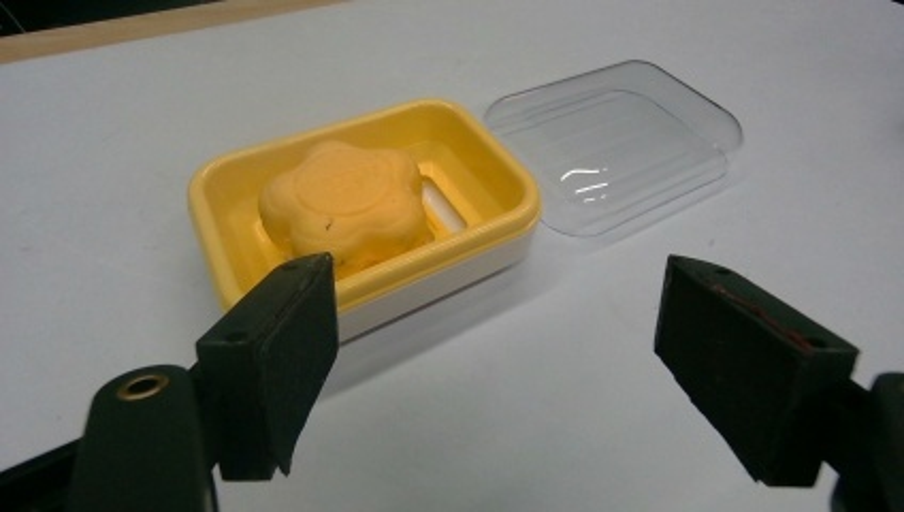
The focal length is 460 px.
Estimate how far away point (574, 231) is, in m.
0.227
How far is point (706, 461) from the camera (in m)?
0.161
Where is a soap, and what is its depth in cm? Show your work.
Location: (340, 208)
Endpoints: (270, 236), (419, 173)
Span in the image = √((419 - 270)² + (236 - 173)²) = 162 px
Real span ≈ 6.2 cm
Depth = focal length · real span / span in the image = 460 · 6.2 / 162 = 17.6 cm
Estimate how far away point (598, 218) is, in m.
0.233
